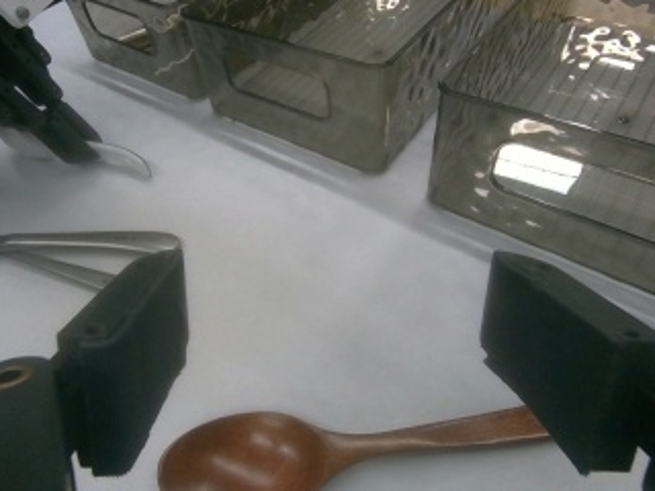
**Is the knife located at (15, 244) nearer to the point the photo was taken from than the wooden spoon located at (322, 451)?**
no

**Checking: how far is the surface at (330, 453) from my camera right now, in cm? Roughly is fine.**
about 17 centimeters

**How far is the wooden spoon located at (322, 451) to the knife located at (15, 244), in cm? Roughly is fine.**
about 22 centimeters

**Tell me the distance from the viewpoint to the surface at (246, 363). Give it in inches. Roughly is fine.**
about 8 inches

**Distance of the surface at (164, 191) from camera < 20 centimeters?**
no

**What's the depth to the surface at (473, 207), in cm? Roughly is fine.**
about 25 centimeters

